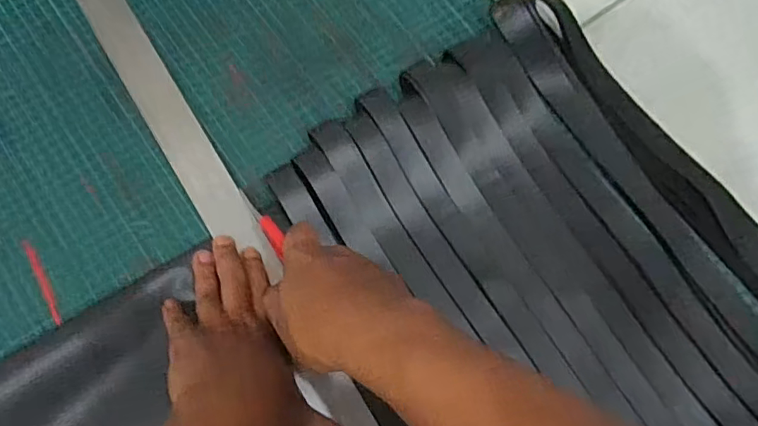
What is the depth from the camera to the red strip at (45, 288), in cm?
44.4
